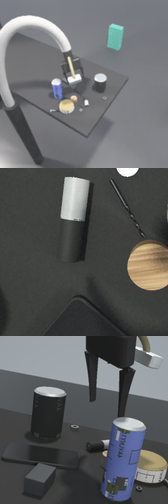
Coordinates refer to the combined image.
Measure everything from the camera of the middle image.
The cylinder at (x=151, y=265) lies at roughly 0.18 m from the camera.
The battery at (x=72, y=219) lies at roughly 0.20 m from the camera.
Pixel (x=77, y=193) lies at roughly 0.19 m from the camera.
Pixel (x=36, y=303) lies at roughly 0.24 m from the camera.
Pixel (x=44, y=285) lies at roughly 0.23 m from the camera.
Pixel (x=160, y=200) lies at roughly 0.20 m from the camera.
